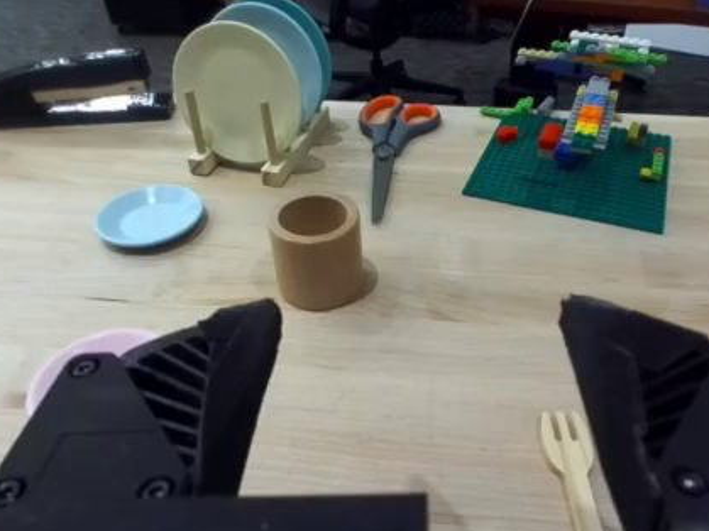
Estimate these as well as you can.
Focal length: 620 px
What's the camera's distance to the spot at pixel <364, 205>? 503 mm
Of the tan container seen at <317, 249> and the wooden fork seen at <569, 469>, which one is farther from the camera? The tan container
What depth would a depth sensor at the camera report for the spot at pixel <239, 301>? 424 mm
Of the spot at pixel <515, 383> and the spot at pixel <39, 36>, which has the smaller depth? The spot at pixel <515, 383>
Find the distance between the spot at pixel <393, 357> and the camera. 376 mm
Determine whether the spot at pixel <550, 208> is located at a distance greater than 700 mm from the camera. No
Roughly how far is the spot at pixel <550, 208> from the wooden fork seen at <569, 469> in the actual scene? 236 mm
